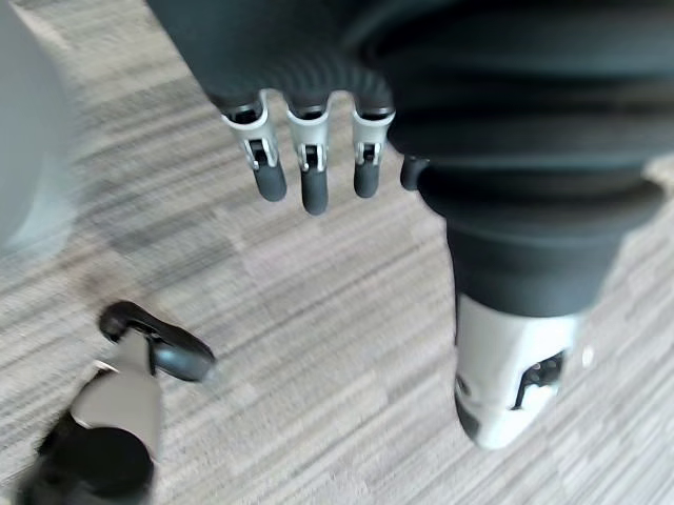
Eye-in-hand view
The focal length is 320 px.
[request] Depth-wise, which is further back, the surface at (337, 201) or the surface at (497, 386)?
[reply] The surface at (337, 201).
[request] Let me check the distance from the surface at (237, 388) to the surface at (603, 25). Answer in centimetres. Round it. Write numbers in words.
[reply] Sixty-six centimetres.
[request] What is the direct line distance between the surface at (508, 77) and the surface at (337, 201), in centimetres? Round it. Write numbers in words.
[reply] Fifty-seven centimetres.
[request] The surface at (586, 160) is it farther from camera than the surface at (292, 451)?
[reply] No.
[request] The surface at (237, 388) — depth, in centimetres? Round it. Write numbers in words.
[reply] Sixty centimetres.
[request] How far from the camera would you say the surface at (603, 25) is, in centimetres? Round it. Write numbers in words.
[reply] Eight centimetres.
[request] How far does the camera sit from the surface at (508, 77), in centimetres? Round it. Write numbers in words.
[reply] Nine centimetres.
